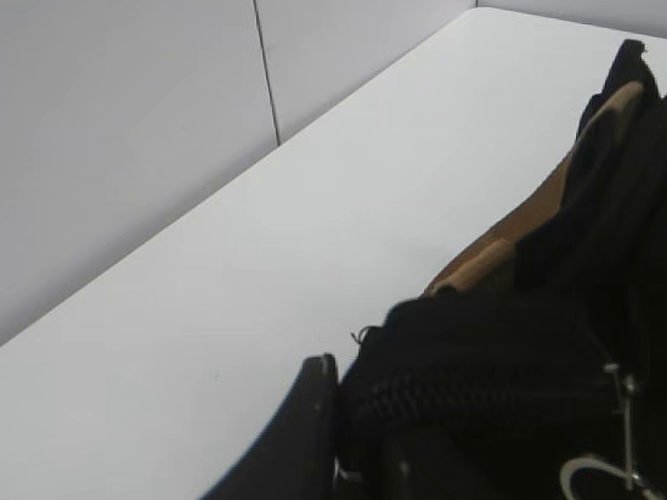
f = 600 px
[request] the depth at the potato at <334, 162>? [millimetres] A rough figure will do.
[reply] I can't find the potato in this picture.
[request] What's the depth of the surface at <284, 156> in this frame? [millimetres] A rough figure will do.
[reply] The depth is 596 mm.
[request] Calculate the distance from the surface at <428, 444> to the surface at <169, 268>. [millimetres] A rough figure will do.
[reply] approx 425 mm
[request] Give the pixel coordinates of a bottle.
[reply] No bottle in view, so I can't say.
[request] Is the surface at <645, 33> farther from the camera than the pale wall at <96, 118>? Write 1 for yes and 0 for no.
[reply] 1
